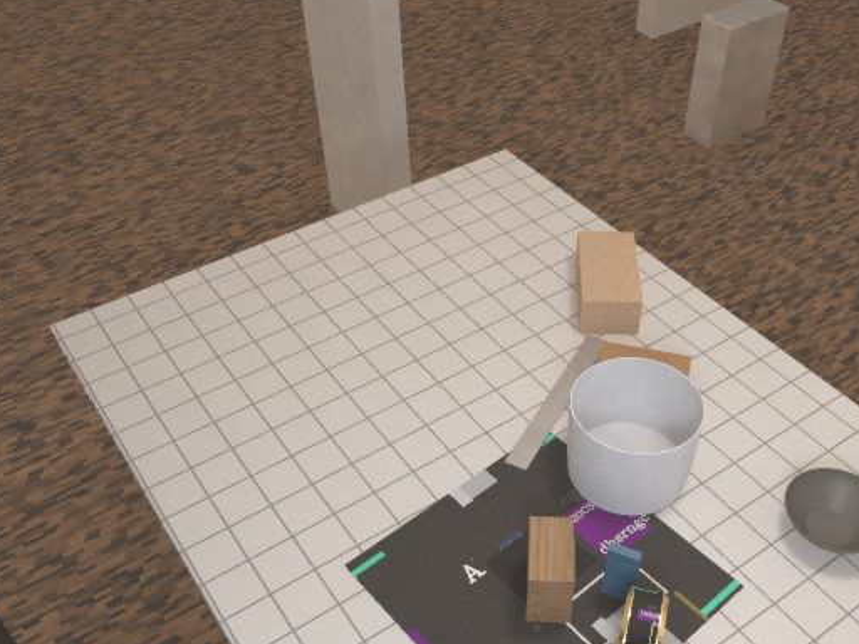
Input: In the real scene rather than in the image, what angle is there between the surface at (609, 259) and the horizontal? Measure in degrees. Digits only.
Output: 0
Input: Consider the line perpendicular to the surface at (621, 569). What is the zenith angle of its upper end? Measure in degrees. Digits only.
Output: 90
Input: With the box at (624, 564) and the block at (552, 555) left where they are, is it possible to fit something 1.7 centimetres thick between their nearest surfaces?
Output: yes
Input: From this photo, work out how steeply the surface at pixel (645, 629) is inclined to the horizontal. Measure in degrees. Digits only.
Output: 21
